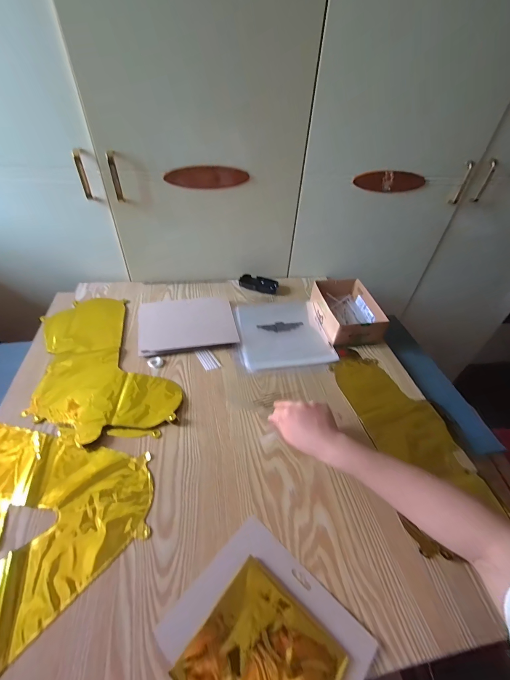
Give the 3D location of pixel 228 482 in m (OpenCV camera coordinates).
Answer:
(-0.041, 0.224, 0.461)

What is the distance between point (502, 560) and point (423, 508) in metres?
0.08

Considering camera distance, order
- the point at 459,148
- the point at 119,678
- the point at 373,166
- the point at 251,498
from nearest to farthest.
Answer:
the point at 119,678
the point at 251,498
the point at 459,148
the point at 373,166

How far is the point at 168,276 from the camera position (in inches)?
32.64

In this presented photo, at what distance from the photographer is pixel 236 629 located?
0.33 metres

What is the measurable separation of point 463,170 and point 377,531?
0.90m

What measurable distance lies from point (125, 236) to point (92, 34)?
358 mm

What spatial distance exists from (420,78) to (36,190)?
103.6 cm

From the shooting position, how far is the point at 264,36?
0.58 m

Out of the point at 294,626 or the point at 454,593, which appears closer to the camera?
the point at 294,626

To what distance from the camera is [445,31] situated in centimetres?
67.0

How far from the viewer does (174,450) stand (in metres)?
0.49

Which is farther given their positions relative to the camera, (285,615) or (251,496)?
(251,496)

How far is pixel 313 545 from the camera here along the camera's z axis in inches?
16.00

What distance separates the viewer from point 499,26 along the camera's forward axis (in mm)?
598

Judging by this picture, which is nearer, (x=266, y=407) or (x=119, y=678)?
(x=119, y=678)

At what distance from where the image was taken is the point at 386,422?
55.7 centimetres

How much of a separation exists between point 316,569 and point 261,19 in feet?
3.07

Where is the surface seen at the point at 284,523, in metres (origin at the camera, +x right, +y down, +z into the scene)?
(0.042, 0.265, 0.423)

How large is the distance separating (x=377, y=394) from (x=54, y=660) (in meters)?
0.59

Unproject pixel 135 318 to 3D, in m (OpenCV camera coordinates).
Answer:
(-0.290, -0.052, 0.712)

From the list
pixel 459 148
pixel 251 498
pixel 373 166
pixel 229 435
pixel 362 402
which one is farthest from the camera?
pixel 373 166

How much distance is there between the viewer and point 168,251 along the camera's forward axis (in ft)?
2.56
